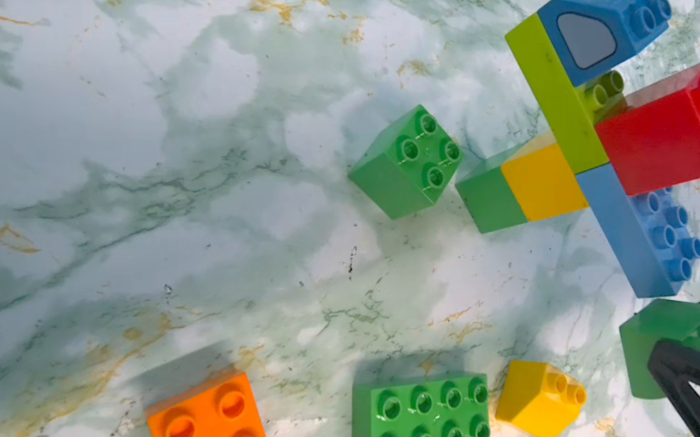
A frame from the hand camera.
Hey, which is nearer the camera, the spot at pixel (494, 80) or the spot at pixel (410, 170)? spot at pixel (410, 170)
Has the spot at pixel (620, 359) got more than 530 mm of space between it and the camera? Return a boolean. false
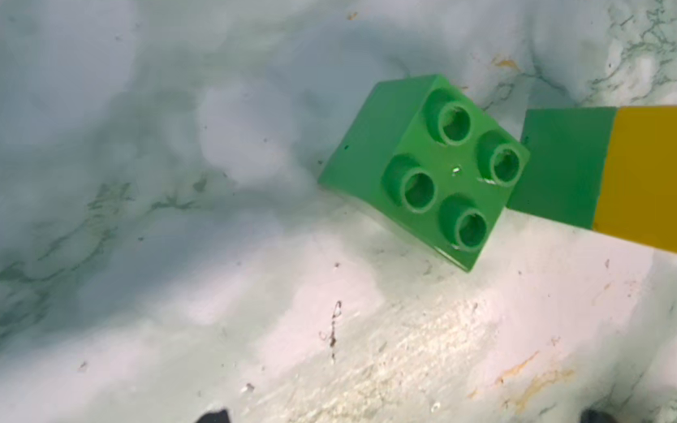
Hey, which is nearer the camera, the spot at pixel (107, 140) or the spot at pixel (401, 366)? spot at pixel (107, 140)
Has the spot at pixel (42, 82) got more than 80 mm of space between it and the camera? Return a boolean. true
